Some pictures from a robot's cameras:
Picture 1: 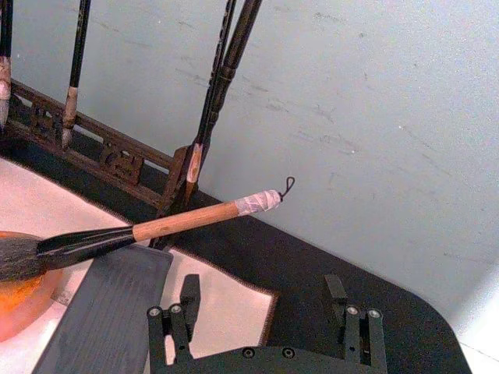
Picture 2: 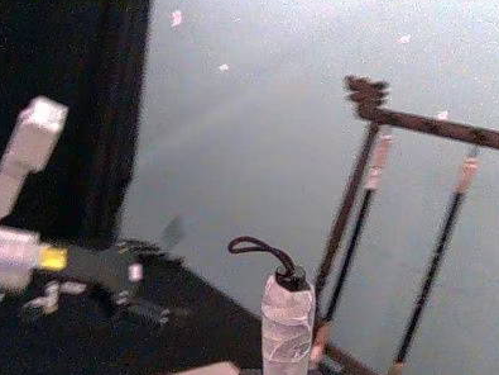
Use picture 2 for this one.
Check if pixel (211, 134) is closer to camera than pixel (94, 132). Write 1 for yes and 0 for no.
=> 1
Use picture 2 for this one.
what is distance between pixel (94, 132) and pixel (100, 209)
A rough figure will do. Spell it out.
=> Seventeen centimetres.
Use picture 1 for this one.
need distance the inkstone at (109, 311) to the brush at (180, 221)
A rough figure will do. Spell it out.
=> Eight centimetres.
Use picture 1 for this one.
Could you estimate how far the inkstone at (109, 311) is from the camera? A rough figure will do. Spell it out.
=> Twenty-one centimetres.
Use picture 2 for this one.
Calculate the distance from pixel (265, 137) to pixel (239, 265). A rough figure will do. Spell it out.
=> Twenty-two centimetres.
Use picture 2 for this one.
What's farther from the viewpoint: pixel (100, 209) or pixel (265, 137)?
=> Pixel (100, 209).
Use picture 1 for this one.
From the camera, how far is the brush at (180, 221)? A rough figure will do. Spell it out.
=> Twenty-three centimetres.
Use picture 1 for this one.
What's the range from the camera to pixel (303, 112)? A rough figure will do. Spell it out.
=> Forty-one centimetres.
